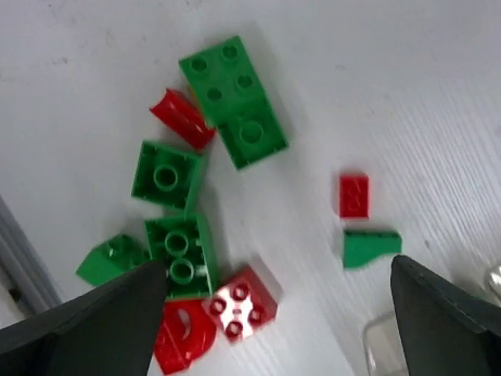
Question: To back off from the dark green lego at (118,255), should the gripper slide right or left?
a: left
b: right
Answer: b

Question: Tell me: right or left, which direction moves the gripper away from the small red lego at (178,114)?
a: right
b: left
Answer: a

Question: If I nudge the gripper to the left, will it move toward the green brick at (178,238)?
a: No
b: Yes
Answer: b

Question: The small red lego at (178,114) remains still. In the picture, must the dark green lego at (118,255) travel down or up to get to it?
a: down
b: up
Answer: b

